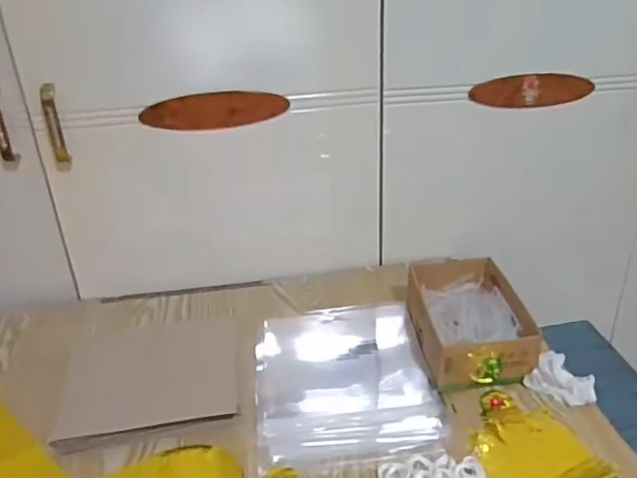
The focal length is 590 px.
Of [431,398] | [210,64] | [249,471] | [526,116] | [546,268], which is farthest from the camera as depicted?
[546,268]

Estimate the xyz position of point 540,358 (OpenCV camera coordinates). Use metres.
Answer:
(0.269, 0.145, 0.707)

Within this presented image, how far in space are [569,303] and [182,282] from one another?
66.5cm

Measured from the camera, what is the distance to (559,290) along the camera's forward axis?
1.02 meters

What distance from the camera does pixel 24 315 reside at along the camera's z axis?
86.2cm

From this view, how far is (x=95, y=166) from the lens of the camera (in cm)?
81.2

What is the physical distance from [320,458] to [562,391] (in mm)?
295

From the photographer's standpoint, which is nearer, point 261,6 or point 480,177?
point 261,6

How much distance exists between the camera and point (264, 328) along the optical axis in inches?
32.32

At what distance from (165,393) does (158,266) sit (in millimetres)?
262

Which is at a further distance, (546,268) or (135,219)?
(546,268)

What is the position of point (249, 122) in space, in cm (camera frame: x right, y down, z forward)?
(-9.7, -16.4, 83.4)

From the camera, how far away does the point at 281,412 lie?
69.5cm

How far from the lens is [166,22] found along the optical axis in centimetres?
75.6

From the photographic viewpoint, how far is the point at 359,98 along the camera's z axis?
845 mm

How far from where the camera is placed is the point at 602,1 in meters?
0.91

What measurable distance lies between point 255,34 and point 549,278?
64.2cm

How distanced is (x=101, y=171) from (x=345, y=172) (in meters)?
0.34

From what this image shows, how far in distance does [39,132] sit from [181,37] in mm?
224

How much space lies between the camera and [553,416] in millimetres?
668

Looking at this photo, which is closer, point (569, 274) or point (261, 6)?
point (261, 6)

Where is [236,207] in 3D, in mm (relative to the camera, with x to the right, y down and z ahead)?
(-119, -47, 879)

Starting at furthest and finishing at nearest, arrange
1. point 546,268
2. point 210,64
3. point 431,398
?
point 546,268, point 210,64, point 431,398
